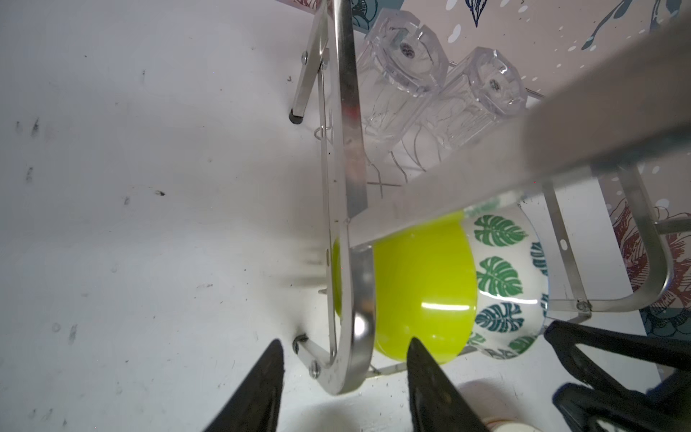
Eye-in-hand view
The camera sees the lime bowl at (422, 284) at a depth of 128 millimeters.
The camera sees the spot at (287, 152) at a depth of 271 millimeters.
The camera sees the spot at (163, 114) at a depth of 232 millimeters.
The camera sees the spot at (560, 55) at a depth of 472 millimeters.
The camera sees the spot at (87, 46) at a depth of 222 millimeters.
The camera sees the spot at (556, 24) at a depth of 417 millimeters.
